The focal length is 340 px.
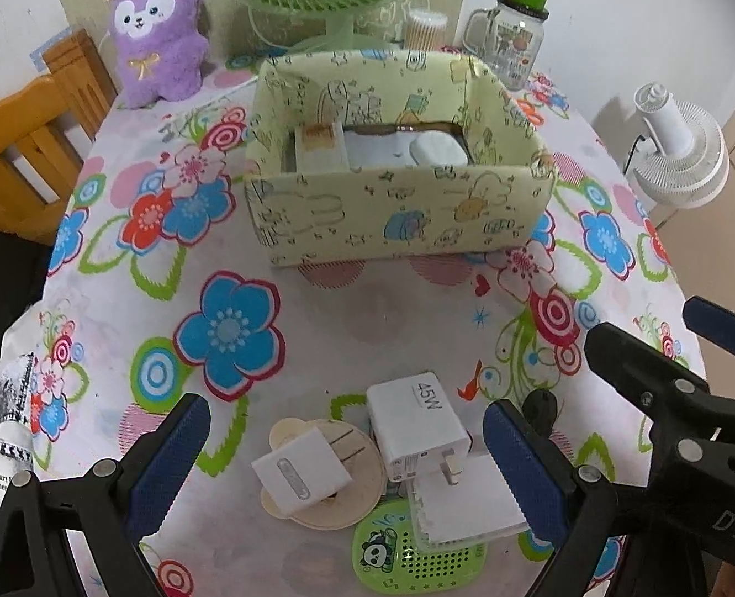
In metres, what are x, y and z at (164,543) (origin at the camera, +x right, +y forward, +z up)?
(-0.142, 0.162, -0.177)

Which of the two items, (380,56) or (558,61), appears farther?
(558,61)

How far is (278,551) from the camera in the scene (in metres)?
0.173

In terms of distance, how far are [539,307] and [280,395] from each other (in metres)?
0.214

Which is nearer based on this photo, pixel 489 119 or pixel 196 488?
pixel 196 488

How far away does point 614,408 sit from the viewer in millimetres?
226

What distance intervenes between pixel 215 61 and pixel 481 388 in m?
0.548

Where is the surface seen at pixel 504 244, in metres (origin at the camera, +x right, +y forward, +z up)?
(0.109, 0.251, 0.043)

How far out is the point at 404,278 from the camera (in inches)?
10.12

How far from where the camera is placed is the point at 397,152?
301 millimetres

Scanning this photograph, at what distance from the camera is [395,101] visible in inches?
10.79

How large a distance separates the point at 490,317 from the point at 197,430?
21.7 cm

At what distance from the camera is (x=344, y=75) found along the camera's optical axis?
24.3 centimetres

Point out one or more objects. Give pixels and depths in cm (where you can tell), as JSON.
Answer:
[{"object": "clear white case", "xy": [461, 507]}, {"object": "small white plug", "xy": [301, 478], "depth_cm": 16.5}, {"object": "round beige disc", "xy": [340, 495]}, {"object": "green perforated panda mat", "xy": [412, 556], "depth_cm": 17.2}, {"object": "pale green patterned box", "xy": [396, 203], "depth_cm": 19.2}]

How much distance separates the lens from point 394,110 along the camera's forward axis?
0.283 m

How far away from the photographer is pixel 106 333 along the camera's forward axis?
0.218 meters

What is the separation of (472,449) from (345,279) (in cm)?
15.4

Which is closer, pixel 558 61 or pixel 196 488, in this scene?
pixel 196 488
